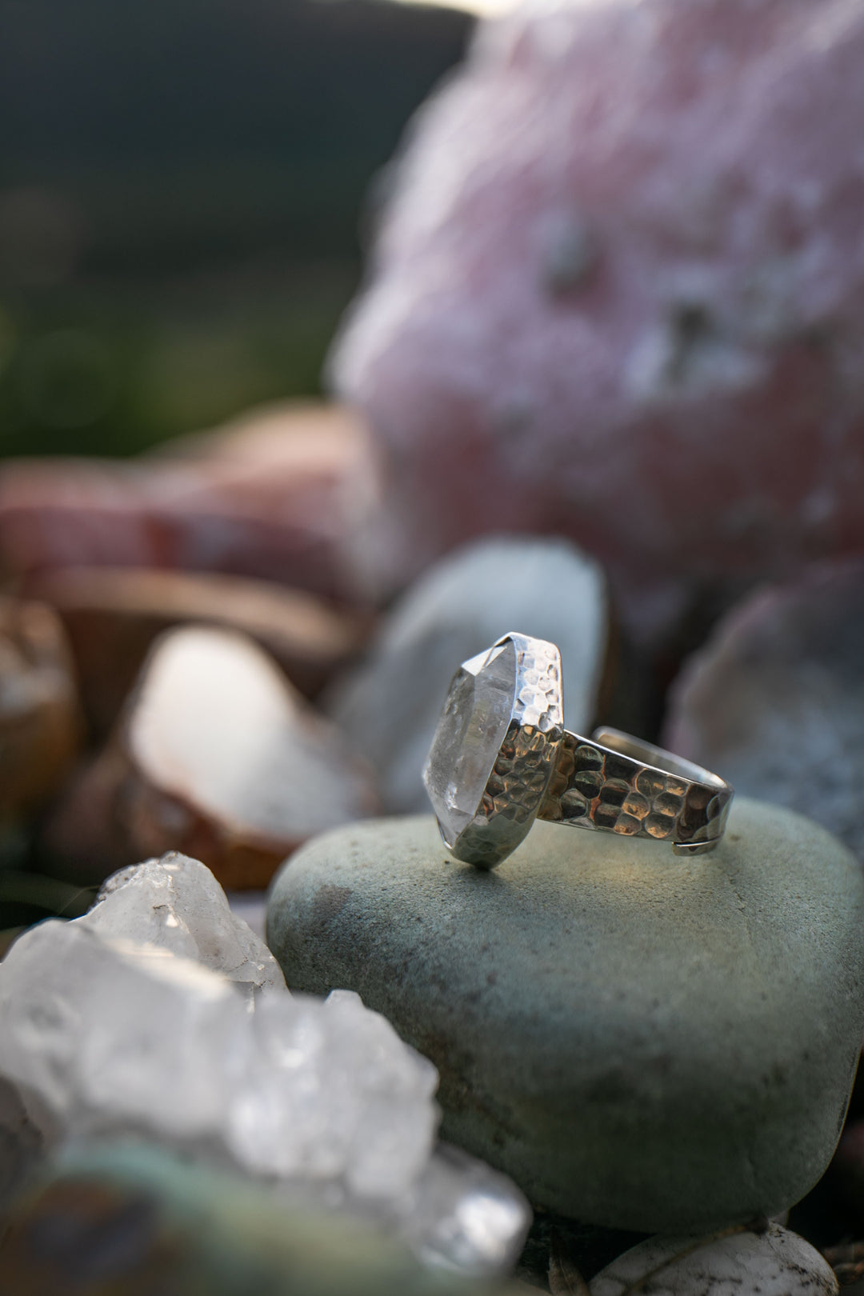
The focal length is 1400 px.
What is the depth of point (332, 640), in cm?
25.2
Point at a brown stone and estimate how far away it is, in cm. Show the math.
Pixel: (179, 599)
Endpoints: (29, 586), (363, 630)
Size in the image = sqrt((363 - 29)**2 + (630 - 586)**2) = 337 px
Physical size ~ 6.0 cm
Depth = focal length * physical size / size in the image = 1400 * 6.0 / 337 = 24.9 cm
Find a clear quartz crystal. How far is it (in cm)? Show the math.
Pixel: (470, 735)
Endpoints: (447, 844), (502, 644)
Size in the image = sqrt((502 - 447)**2 + (844 - 644)**2) = 207 px
Physical size ~ 2.0 cm
Depth = focal length * physical size / size in the image = 1400 * 2.0 / 207 = 13.5 cm
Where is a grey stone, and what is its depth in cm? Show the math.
Pixel: (462, 633)
Endpoints: (350, 739), (588, 560)
Size in the image = sqrt((588 - 350)**2 + (739 - 560)**2) = 298 px
Physical size ~ 4.6 cm
Depth = focal length * physical size / size in the image = 1400 * 4.6 / 298 = 21.6 cm
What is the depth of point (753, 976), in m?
0.12
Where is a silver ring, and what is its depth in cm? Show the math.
Pixel: (554, 766)
Endpoints: (437, 730), (724, 823)
Size in the image = sqrt((724 - 437)**2 + (823 - 730)**2) = 302 px
Physical size ~ 3.0 cm
Depth = focal length * physical size / size in the image = 1400 * 3.0 / 302 = 13.9 cm
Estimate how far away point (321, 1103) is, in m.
0.11
